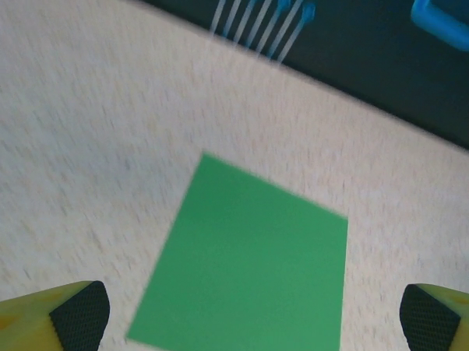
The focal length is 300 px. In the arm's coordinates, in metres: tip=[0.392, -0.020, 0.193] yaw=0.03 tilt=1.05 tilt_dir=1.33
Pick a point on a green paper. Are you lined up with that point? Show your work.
Green paper: at (243, 297)
Going straight down, the gripper lands at: (155, 334)
Offset right in the picture ≈ 0.076 m
Offset up in the picture ≈ 0.035 m
Picture right, in the arm's axes = (cos(yaw), sin(yaw)) = (cos(0.03), sin(0.03)) = (1.000, 0.030)
Picture up, in the arm's axes = (-sin(yaw), cos(yaw)) = (-0.030, 1.000)
Move = offset right * picture right + offset up * picture up = 0.076 * (1.000, 0.030) + 0.035 * (-0.030, 1.000) = (0.075, 0.037) m
Target = tip + move = (0.392, -0.020) + (0.075, 0.037) = (0.467, 0.017) m
Length of the move = sqrt(0.075^2 + 0.037^2) = 0.084 m
Lined up (within 0.02 m)? 0.084 >= 0.02, so no
